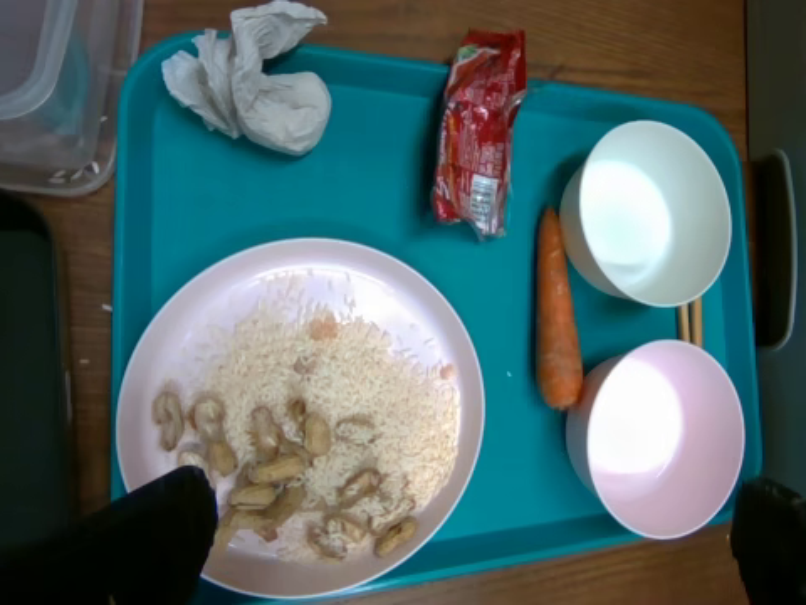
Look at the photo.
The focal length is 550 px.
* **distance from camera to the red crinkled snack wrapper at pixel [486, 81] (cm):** 34
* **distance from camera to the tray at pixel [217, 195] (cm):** 30
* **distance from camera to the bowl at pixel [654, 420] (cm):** 37
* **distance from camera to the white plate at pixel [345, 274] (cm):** 31
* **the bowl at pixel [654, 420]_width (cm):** 11
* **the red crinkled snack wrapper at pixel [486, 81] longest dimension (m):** 0.12
